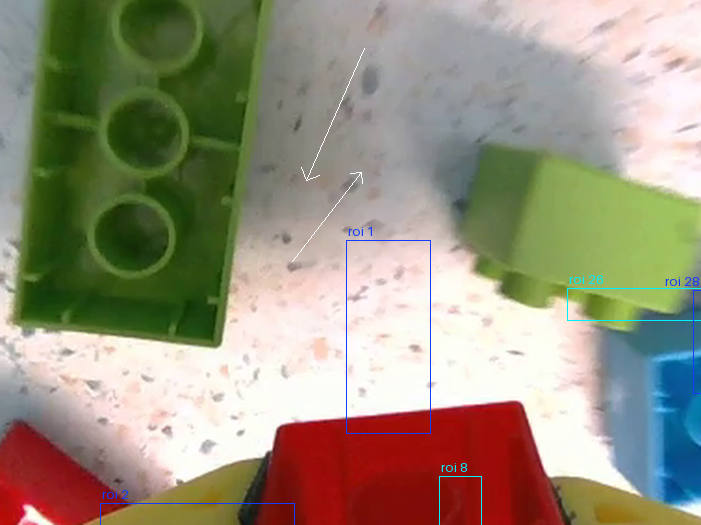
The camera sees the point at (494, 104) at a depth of 13.7 cm.
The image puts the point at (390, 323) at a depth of 14.4 cm.
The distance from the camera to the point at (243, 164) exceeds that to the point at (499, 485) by 3.4 cm.
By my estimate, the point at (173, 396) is 14.2 cm from the camera.
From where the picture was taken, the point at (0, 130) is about 12.9 cm away.
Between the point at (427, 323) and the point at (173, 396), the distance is 5.1 cm.
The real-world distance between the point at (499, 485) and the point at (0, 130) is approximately 10.4 cm.
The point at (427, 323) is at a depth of 14.5 cm.
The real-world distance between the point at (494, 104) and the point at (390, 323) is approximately 4.7 cm.
